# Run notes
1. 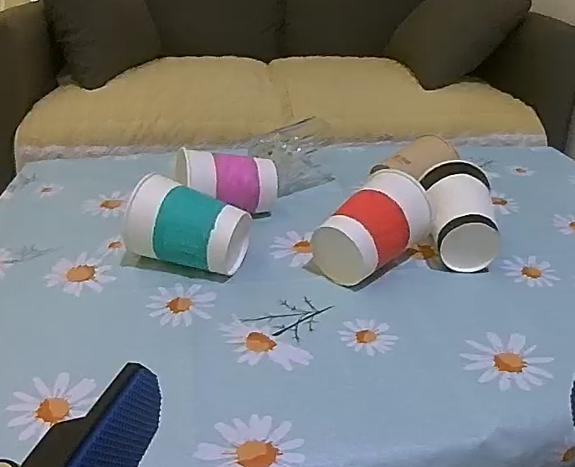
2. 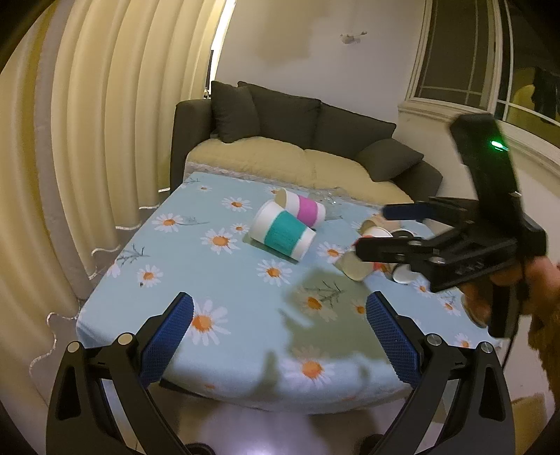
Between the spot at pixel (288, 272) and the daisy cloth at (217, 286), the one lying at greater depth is the spot at pixel (288, 272).
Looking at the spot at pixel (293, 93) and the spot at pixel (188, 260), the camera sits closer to the spot at pixel (188, 260).
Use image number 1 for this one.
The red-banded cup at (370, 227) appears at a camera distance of 0.394 m.
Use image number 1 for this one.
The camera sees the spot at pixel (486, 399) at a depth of 0.299 m.
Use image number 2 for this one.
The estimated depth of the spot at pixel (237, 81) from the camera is 1.196 m.
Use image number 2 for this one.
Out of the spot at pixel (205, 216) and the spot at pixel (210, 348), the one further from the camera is the spot at pixel (205, 216).
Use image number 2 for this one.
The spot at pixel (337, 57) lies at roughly 1.077 m from the camera.
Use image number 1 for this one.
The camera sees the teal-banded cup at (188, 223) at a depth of 0.401 m.
